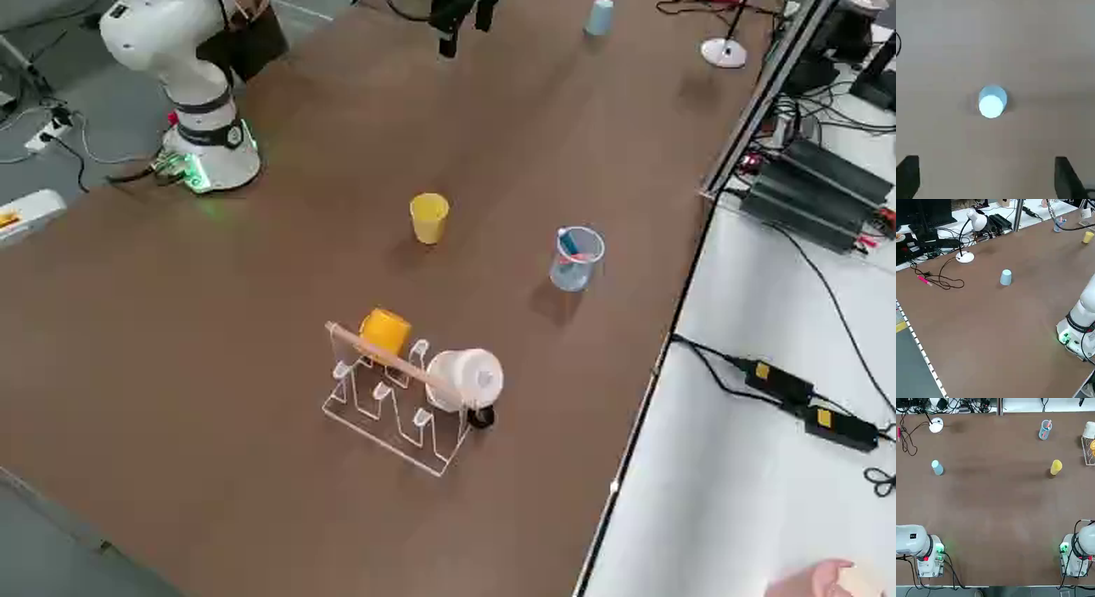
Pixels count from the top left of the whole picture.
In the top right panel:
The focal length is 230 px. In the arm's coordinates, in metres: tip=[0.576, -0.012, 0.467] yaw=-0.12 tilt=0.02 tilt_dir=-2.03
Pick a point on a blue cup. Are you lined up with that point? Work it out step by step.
Blue cup: pixel (991, 102)
Spot straight below the gripper: (1001, 78)
Offset right in the picture ≈ -0.022 m
Offset up in the picture ≈ -0.046 m
Picture right, in the arm's axes = (cos(yaw), sin(yaw)) = (cos(-0.12), sin(-0.12)) = (0.993, -0.120)
Picture up, in the arm's axes = (-sin(yaw), cos(yaw)) = (0.120, 0.993)
Move = offset right * picture right + offset up * picture up = -0.022 * (0.993, -0.120) + (-0.046) * (0.120, 0.993) = (-0.027, -0.043) m
Goal = tip + move = (0.576, -0.012) + (-0.027, -0.043) = (0.549, -0.055) m
Length of the move = sqrt((-0.027)^2 + (-0.043)^2) = 0.051 m
Lined up (within 0.02 m)? 0.051 >= 0.02, so no
